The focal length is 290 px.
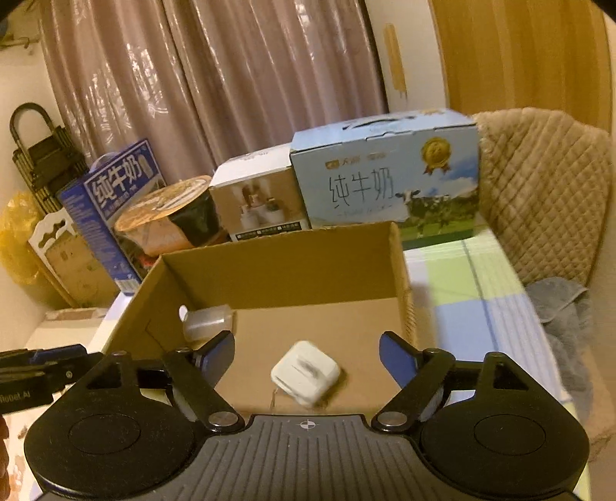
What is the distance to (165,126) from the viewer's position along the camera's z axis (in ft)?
4.058

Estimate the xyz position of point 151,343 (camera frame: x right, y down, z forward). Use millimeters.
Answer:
(-212, 104, 340)

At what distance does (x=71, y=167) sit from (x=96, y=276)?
99.3 centimetres

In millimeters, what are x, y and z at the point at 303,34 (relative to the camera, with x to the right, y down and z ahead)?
(-20, -981, 927)

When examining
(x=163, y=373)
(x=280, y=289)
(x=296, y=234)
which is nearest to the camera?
(x=163, y=373)

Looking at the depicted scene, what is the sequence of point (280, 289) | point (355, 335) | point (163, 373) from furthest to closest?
1. point (280, 289)
2. point (355, 335)
3. point (163, 373)

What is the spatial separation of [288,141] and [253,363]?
46.24 inches

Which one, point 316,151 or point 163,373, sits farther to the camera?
point 316,151

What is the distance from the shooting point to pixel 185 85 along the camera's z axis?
1090mm

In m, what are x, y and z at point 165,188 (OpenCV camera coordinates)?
(-0.268, -0.147, 0.480)

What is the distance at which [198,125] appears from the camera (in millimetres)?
1228

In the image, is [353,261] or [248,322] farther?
[248,322]

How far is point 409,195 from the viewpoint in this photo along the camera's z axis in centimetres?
39.0

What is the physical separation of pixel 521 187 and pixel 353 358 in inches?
17.90

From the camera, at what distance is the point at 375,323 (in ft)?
1.200

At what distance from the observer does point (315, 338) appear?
1.217 feet

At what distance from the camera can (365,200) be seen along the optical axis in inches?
15.66

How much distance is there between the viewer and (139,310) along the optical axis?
0.330 metres

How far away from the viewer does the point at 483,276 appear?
0.371 metres

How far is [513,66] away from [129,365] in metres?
0.654

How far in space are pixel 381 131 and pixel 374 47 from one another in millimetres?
961

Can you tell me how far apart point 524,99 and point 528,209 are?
226mm
